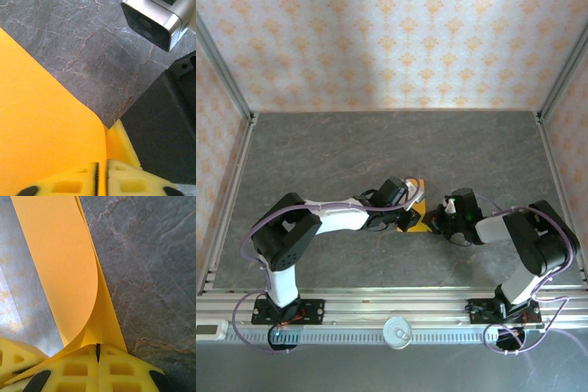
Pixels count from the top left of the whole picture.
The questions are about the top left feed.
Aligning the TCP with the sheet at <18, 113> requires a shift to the left.
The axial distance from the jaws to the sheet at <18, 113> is 1.3in.
